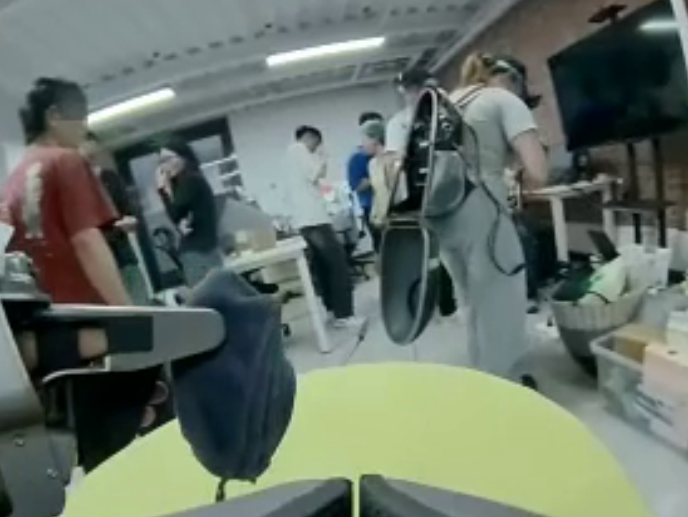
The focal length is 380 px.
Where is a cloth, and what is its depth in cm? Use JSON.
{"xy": [227, 382], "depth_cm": 23.2}
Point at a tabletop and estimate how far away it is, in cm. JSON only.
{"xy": [495, 420], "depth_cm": 38.7}
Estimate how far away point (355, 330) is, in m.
2.98
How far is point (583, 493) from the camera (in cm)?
25.9
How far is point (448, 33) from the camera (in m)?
4.55
